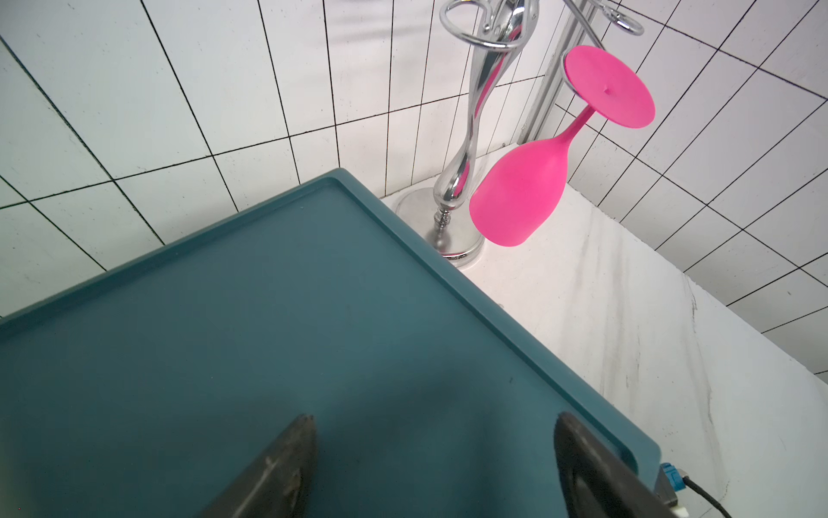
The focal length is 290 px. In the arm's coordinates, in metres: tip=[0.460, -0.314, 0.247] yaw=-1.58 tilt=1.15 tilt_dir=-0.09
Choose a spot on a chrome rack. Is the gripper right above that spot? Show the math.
Chrome rack: pixel (470, 134)
Where the gripper would land: (422, 431)
Gap right in the image ≈ 0.062 m
Gap up in the image ≈ 0.296 m
Image right, in the arm's axes = (cos(yaw), sin(yaw)) = (cos(-1.58), sin(-1.58)) = (-0.009, -1.000)
Image up, in the arm's axes = (-sin(yaw), cos(yaw)) = (1.000, -0.009)
Move = gap right * image right + gap up * image up = 0.062 * (-0.009, -1.000) + 0.296 * (1.000, -0.009) = (0.295, -0.065) m
Goal = tip + move = (0.460, -0.314) + (0.295, -0.065) = (0.755, -0.379) m
Distance to move = sqrt(0.295^2 + (-0.065)^2) = 0.302 m
Lined up (within 0.02 m)? 0.302 >= 0.02, so no
